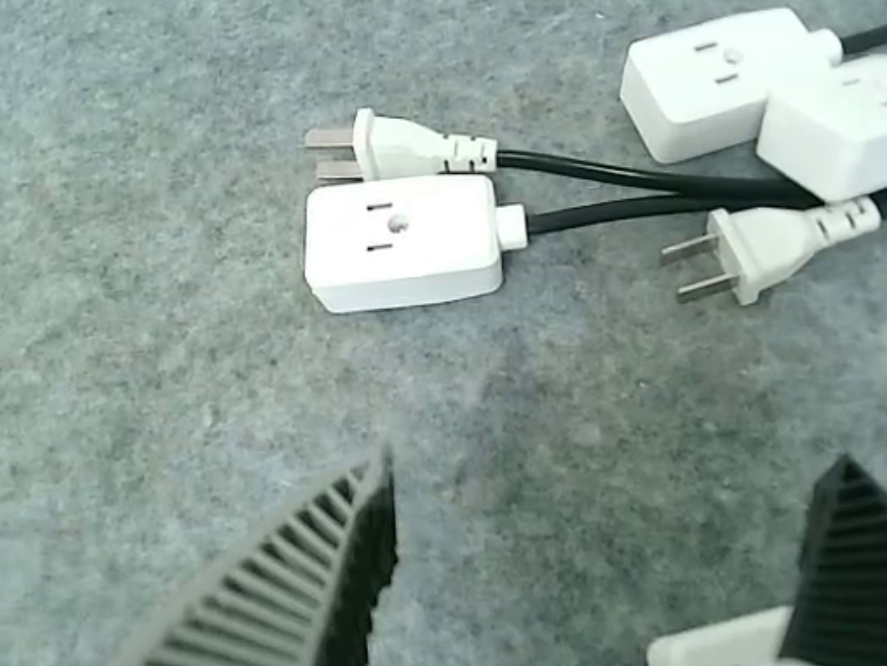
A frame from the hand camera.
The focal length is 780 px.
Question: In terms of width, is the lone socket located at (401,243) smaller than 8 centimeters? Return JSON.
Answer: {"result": true}

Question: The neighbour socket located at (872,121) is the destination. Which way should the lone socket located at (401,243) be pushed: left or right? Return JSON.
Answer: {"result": "right"}

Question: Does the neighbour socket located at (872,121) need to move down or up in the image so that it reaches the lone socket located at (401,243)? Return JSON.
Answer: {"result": "down"}

